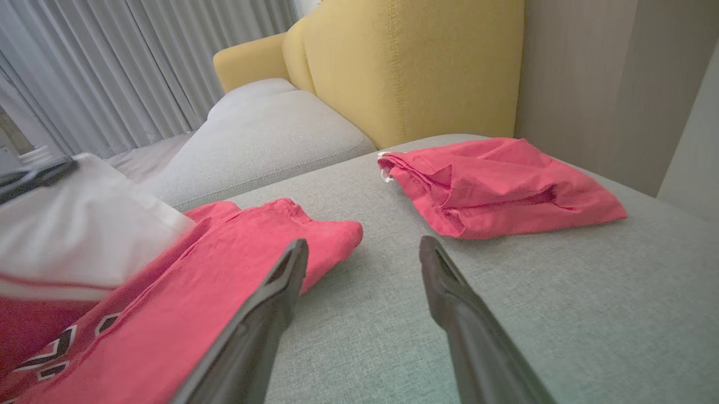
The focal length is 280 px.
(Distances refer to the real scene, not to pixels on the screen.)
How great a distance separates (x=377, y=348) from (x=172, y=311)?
143 millimetres

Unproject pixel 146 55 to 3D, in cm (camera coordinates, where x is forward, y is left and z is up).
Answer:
(269.5, 215.5, 170.4)

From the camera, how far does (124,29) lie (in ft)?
8.338

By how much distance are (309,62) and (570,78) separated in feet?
3.961

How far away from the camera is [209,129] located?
960 mm

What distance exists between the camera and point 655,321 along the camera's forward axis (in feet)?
0.492

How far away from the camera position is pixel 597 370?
0.452ft

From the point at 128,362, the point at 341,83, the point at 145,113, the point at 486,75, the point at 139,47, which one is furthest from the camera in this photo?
the point at 145,113

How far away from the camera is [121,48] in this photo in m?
2.609

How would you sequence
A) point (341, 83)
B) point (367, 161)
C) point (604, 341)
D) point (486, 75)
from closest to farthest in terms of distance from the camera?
1. point (604, 341)
2. point (367, 161)
3. point (486, 75)
4. point (341, 83)

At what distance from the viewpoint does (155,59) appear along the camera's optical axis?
8.967 ft

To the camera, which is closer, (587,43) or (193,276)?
(193,276)

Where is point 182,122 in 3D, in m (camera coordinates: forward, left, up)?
(3.069, 1.998, 1.154)

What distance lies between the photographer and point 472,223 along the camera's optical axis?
201 mm

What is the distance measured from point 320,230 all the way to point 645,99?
58.5cm

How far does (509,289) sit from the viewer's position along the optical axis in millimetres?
182

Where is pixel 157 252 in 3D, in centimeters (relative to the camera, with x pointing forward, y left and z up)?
(23.2, 17.2, -2.4)

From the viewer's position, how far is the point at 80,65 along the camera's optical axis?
2571mm

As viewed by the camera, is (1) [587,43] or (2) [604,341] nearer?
(2) [604,341]

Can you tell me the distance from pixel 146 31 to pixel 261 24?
1107 mm

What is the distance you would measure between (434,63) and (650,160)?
419mm

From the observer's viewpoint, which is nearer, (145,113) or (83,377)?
(83,377)

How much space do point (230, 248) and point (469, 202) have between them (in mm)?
187
